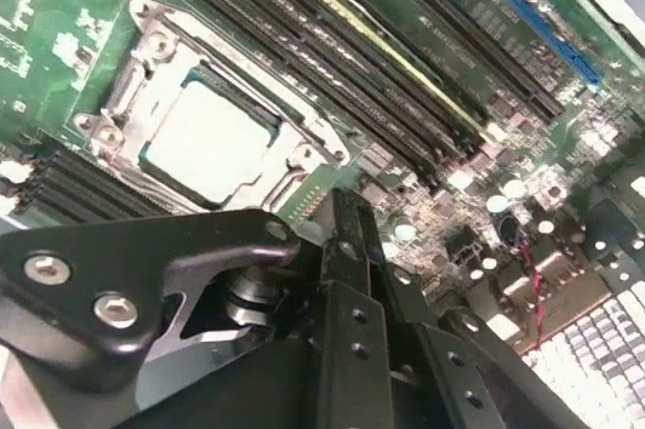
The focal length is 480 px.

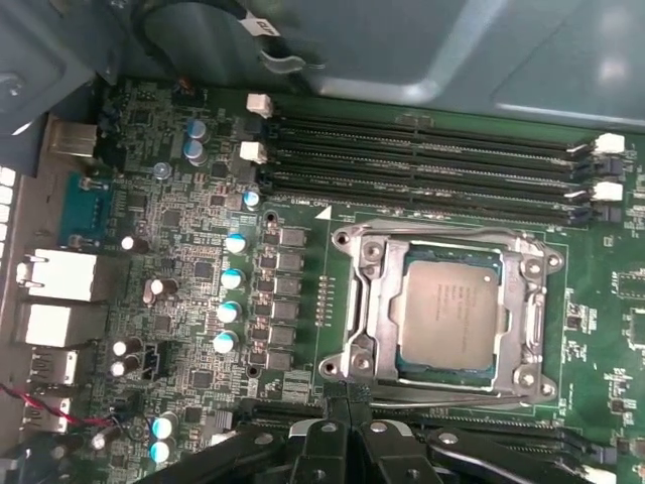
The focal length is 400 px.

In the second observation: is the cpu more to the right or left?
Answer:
right
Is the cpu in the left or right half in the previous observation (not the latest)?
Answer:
left
